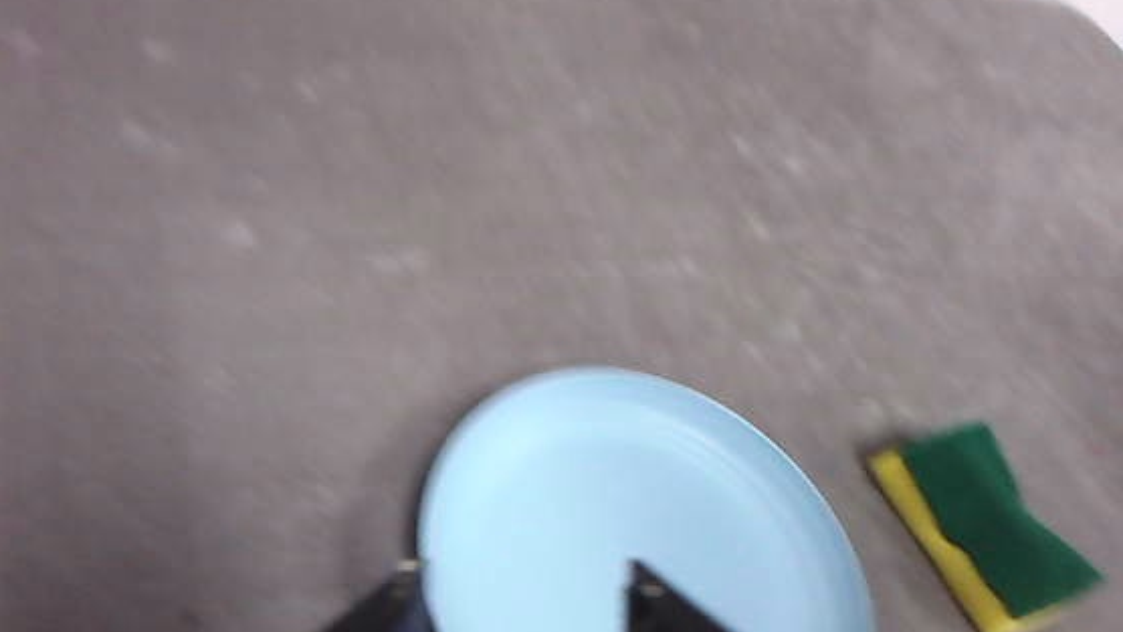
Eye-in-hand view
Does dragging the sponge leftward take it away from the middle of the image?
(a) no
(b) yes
(a) no
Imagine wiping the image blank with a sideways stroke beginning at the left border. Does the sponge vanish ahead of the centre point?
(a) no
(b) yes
(a) no
